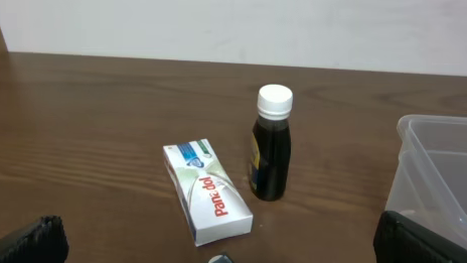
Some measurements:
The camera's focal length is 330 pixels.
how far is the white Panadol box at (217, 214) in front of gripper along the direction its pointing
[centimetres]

13.8

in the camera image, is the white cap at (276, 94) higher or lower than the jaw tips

Higher.

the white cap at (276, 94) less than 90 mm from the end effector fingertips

No.

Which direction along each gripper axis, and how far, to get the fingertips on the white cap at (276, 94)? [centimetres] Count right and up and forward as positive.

[5.4, -3.4, 18.6]

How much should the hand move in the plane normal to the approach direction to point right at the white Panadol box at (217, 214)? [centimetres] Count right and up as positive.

[0.4, -12.3]

